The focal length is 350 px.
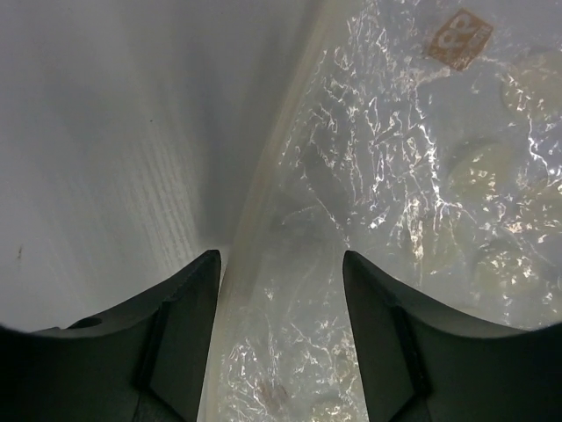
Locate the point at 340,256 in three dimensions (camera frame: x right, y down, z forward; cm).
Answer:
(2.7, 2.0, 16.9)

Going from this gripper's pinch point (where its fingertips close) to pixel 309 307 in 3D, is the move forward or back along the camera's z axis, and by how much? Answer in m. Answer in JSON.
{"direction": "forward", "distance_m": 0.029}

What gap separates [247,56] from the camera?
0.437ft

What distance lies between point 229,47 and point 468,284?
16.3cm

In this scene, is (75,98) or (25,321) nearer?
(75,98)

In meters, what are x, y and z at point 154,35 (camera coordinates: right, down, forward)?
(-0.049, -0.067, 0.128)

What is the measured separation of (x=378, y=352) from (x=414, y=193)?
0.087 meters

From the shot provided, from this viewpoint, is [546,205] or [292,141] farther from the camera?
[546,205]

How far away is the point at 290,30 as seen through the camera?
13.1 cm

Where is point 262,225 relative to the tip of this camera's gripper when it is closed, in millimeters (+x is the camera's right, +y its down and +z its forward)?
(-8, -14, 11)

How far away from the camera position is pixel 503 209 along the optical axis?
16.6 centimetres

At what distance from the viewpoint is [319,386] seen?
20.0 cm

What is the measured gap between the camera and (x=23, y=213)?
0.150 meters

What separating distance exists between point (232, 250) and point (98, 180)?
65 millimetres

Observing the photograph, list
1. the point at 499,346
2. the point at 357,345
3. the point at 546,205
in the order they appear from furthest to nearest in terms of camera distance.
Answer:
the point at 546,205
the point at 357,345
the point at 499,346

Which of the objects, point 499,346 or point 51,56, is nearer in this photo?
point 499,346

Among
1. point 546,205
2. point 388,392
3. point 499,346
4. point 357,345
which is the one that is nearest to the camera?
point 499,346

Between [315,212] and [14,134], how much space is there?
129 millimetres

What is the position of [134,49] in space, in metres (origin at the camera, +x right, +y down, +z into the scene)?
(-0.057, -0.063, 0.129)

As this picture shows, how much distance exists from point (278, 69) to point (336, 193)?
5.9cm

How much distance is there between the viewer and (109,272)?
6.43 inches

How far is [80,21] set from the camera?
12.5cm

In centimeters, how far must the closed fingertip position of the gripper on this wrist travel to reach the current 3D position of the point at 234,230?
2.7

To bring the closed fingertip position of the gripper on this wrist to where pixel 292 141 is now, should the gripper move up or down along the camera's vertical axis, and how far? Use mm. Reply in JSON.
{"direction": "up", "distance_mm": 51}

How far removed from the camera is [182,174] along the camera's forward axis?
14.8cm

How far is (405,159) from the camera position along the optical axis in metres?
0.153

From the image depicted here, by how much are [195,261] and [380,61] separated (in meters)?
0.107
